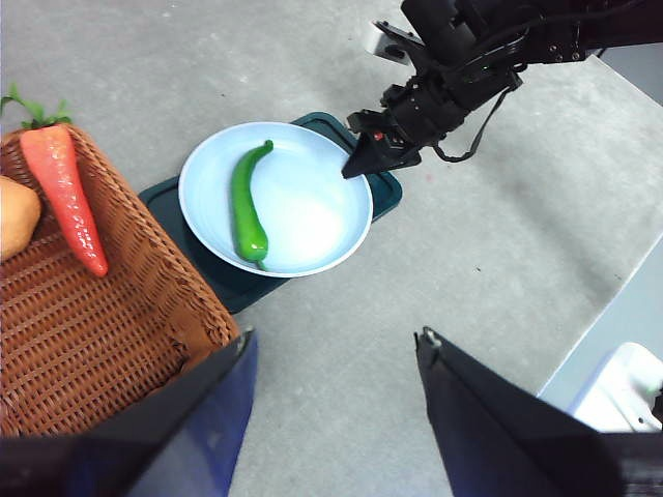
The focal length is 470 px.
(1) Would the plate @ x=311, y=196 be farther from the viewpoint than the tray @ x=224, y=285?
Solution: Yep
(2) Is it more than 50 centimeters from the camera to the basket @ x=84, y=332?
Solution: Nope
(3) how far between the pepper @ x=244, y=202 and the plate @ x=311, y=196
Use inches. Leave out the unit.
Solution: 3.2
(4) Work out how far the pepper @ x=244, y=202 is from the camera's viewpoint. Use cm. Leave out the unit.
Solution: 49.3
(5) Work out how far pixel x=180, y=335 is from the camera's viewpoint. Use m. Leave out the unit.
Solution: 0.405
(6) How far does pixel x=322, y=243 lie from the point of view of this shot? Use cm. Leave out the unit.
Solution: 50.7
